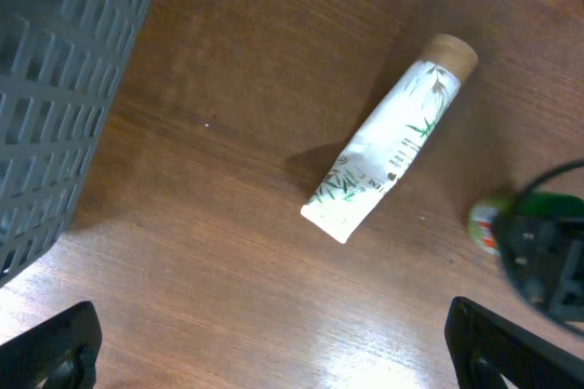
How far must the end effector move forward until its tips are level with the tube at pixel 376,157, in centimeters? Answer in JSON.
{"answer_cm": 24.7}
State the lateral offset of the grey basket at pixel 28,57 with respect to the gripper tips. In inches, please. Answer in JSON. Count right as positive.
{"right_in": -4.9}
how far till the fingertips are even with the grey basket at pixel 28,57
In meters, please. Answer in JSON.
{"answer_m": 0.119}
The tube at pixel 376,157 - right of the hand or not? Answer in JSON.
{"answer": true}
